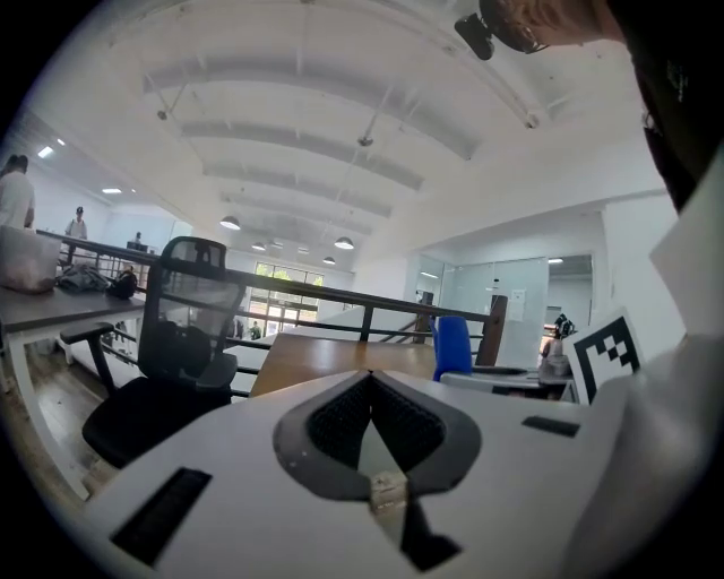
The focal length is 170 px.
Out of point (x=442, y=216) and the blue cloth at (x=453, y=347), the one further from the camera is point (x=442, y=216).
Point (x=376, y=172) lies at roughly 3.13 metres from the camera.
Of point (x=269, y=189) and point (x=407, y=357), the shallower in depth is point (x=407, y=357).
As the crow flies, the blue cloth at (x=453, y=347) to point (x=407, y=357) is 0.72 metres.
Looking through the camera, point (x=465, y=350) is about 0.17 metres away.
